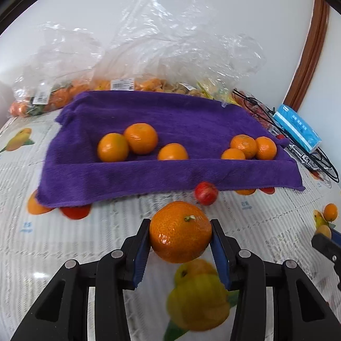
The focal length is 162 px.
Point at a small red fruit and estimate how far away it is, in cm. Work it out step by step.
Location: (206, 192)
Edge pixels: (197, 184), (214, 202)
Size in the image = sqrt((214 - 197)**2 + (202 - 184)**2) = 25 px
Actual size ~ 2.4 cm
Depth = focal length * actual size / size in the image = 162 * 2.4 / 25 = 15.6 cm
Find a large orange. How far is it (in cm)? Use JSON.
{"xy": [180, 232], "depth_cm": 8.9}
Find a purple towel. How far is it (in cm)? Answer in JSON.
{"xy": [157, 173], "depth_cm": 14.4}
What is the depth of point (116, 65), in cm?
24.6
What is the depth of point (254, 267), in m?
0.063
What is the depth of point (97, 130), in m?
0.198
